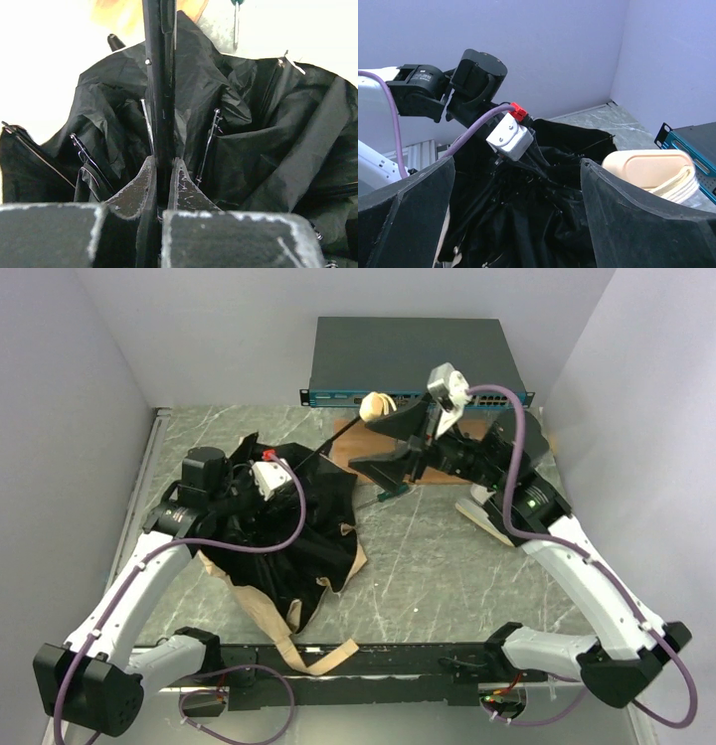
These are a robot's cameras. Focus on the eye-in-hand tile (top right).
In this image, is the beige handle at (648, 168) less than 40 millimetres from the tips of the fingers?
No.
